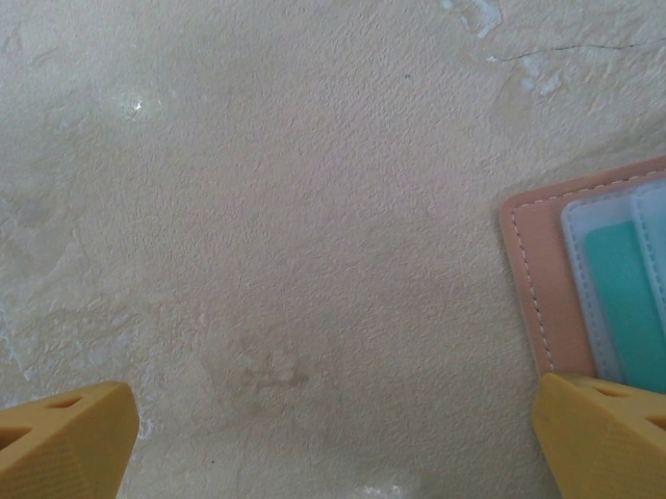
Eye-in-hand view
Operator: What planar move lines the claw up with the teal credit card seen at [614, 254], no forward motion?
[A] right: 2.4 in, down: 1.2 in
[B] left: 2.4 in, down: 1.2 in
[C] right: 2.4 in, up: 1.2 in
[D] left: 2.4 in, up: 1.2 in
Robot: C
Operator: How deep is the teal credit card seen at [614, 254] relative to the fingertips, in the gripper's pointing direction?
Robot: 0.4 in
